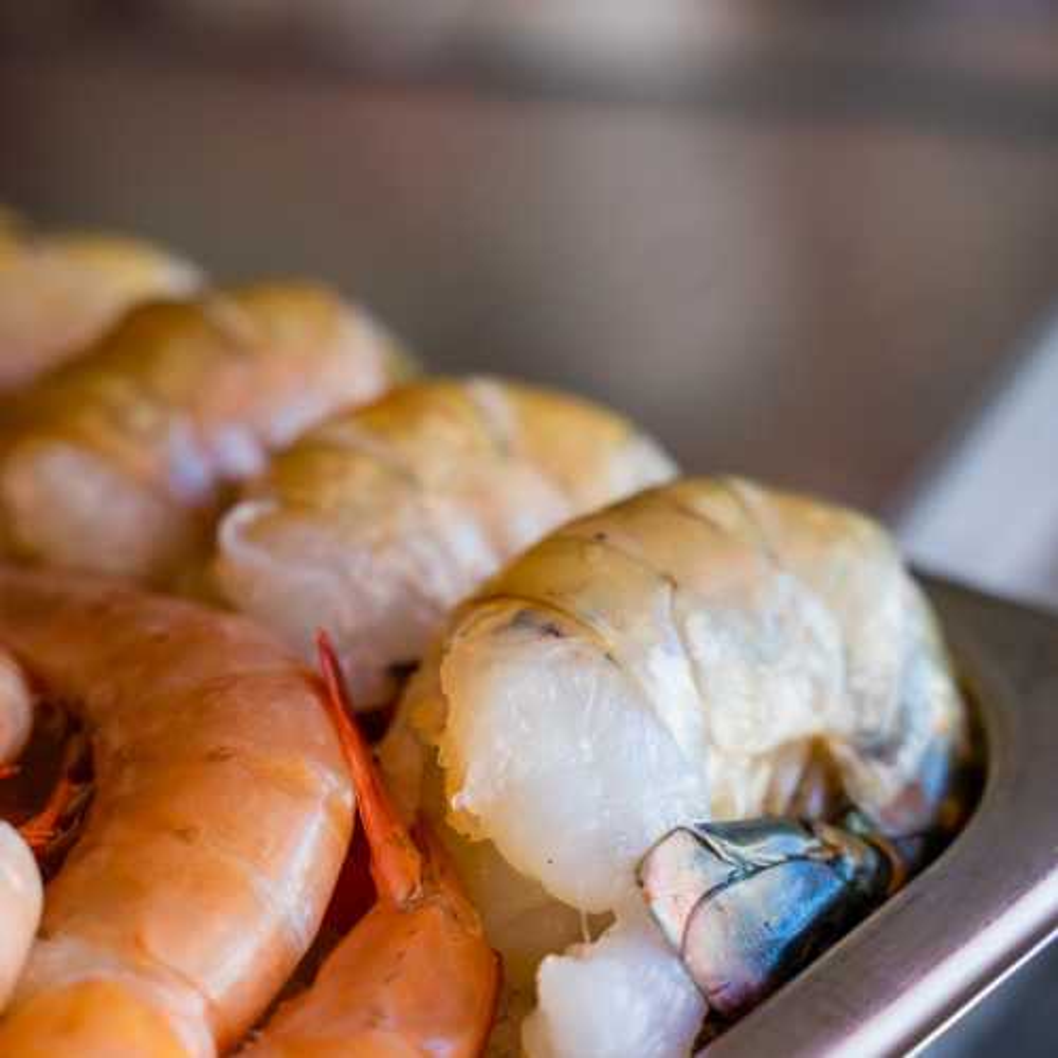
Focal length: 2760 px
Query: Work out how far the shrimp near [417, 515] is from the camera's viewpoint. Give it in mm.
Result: 351
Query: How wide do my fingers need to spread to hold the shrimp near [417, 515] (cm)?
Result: 2.7
